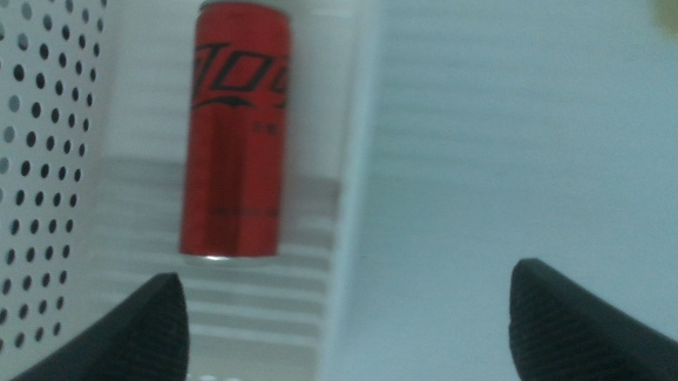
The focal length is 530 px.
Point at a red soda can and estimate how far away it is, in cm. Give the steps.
Location: (236, 135)
Endpoints: (228, 256), (247, 1)
Span in the image = sqrt((247 - 228)^2 + (256 - 1)^2) = 256 px
Real span ≈ 13.7 cm
Distance = focal length * real span / span in the image = 530 * 13.7 / 256 = 28.4 cm
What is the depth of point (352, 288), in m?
0.334
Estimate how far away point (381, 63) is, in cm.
34.8
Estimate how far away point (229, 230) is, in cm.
27.9
